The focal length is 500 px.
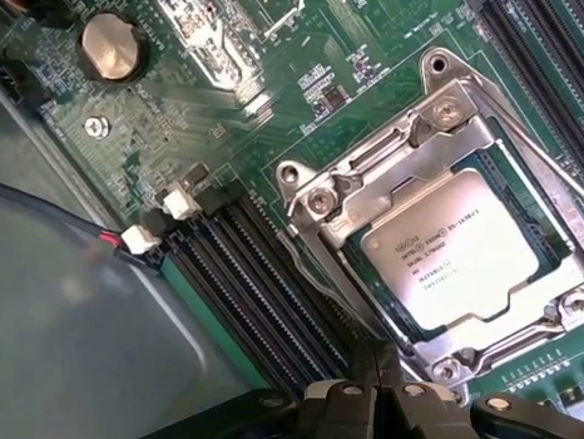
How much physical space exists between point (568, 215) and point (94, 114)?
0.159m

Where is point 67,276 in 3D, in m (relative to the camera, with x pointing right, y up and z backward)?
(-0.069, -0.018, -0.156)

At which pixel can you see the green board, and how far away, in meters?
(347, 31), 0.146 meters

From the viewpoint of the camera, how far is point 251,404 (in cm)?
10.2

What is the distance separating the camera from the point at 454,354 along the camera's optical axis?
0.513 ft

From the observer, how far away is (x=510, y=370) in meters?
0.159

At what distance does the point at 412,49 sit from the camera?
142 mm

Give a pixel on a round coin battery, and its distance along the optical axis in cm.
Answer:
[110,48], 16.4 cm

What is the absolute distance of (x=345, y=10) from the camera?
14.5 cm

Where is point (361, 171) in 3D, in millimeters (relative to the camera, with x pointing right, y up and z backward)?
(21, 15, -150)

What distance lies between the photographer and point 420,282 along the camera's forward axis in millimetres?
152

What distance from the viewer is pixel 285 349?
6.97 inches

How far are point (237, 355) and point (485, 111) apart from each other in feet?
0.399

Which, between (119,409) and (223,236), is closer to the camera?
(119,409)

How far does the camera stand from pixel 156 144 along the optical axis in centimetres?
17.4

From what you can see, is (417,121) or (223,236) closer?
(417,121)

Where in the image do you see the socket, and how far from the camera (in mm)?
(454, 245), 146 mm

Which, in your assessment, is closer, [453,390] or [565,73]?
[565,73]

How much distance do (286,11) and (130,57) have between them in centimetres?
5.2

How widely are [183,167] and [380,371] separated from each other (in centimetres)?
9.6
